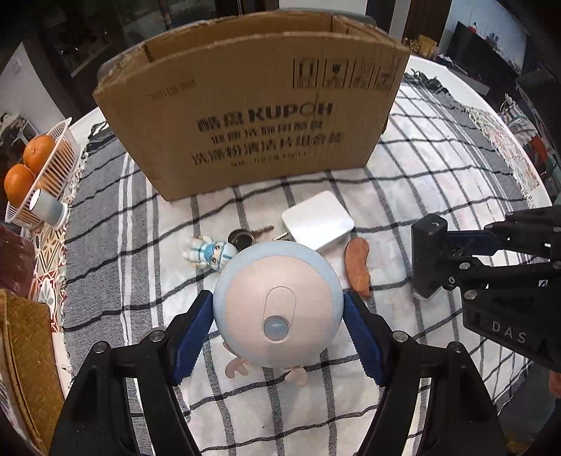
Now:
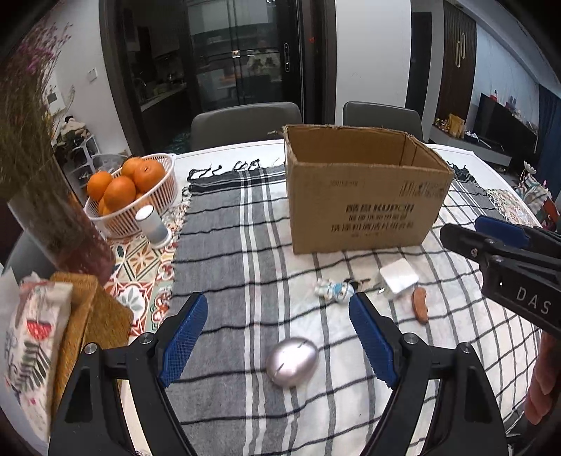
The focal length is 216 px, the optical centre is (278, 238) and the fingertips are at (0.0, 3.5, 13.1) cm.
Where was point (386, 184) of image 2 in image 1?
[255, 71]
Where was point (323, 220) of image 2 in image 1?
[173, 153]
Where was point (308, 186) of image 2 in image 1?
[121, 114]
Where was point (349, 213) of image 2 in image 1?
[207, 133]
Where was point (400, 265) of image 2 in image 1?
[320, 202]
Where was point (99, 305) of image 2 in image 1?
[14, 315]
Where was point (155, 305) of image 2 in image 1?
[60, 295]
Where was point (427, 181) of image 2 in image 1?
[350, 59]
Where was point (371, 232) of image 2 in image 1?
[265, 155]
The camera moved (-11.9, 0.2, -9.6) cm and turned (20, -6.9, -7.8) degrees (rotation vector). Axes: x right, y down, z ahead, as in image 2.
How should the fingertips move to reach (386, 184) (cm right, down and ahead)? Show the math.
Same point in image 1: (255, 71)
Lens distortion: too large to triangulate
Depth ≈ 23.0 cm
Right of the camera ≈ 13.0 cm
Down from the camera ≈ -6.5 cm
From the fingertips = (right, down, depth) - fingertips = (13.0, -6.5, 23.0) - (0.0, 3.5, 13.1) = (13.0, -10.0, 9.9) cm
Would the fingertips close on that exact spot? no
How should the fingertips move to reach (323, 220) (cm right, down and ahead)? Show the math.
Same point in image 1: (173, 153)
Lens distortion: too large to triangulate
Depth ≈ 27.6 cm
Right of the camera ≈ 5.9 cm
Down from the camera ≈ -2.3 cm
From the fingertips = (right, down, depth) - fingertips = (5.9, -2.3, 27.6) - (0.0, 3.5, 13.1) = (5.9, -5.8, 14.5) cm
Would the fingertips close on that exact spot? no
